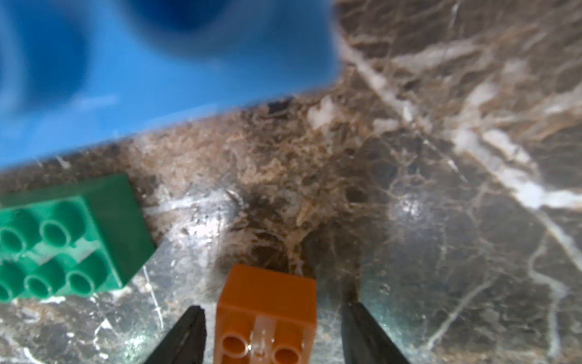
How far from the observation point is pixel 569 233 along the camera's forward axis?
84mm

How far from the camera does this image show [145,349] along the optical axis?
0.119 m

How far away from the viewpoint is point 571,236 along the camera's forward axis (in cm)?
8.5

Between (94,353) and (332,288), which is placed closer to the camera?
(332,288)

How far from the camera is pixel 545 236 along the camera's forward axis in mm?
85

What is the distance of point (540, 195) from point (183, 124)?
111mm

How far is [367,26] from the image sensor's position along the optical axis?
68 mm

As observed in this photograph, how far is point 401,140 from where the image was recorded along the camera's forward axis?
77mm

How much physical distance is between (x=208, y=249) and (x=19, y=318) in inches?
4.39

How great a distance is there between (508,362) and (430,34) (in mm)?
115

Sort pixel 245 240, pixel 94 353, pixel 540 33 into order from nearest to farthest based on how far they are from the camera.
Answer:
1. pixel 540 33
2. pixel 245 240
3. pixel 94 353

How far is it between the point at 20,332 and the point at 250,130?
15.7cm

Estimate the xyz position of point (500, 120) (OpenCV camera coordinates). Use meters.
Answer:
(0.058, -0.016, 0.074)

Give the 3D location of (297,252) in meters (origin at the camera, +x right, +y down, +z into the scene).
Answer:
(0.002, 0.024, 0.094)

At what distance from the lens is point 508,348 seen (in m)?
0.102

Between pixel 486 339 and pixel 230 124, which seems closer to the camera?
pixel 230 124

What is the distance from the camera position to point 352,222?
0.289 ft

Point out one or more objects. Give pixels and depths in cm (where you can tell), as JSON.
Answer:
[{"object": "orange brick", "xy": [267, 292], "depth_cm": 8.6}, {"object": "table", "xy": [464, 221], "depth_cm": 8.5}, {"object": "green brick", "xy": [42, 245]}]
